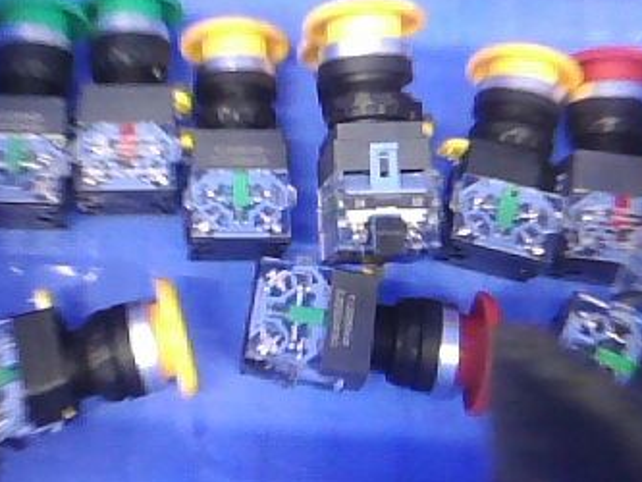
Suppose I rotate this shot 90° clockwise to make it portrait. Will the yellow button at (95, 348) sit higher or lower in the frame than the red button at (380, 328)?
higher

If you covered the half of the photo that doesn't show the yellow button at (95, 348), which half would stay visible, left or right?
left

